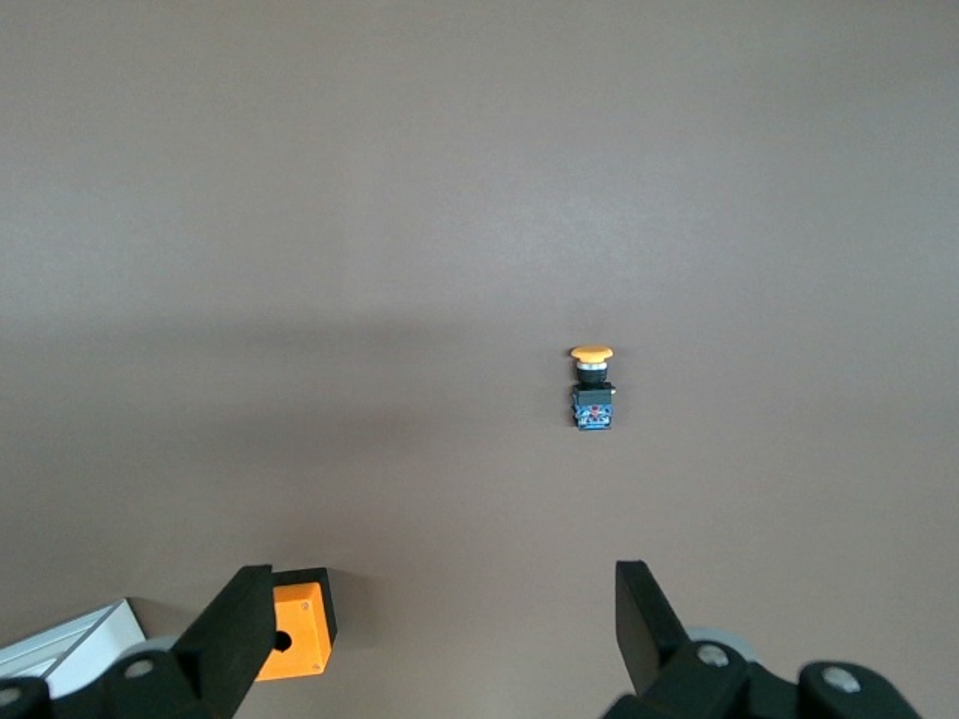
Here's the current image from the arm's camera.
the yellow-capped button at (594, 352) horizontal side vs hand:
right
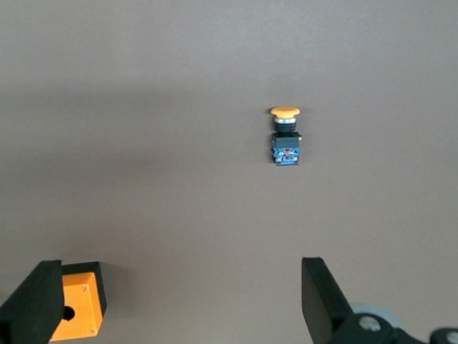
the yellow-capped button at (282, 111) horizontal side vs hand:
right
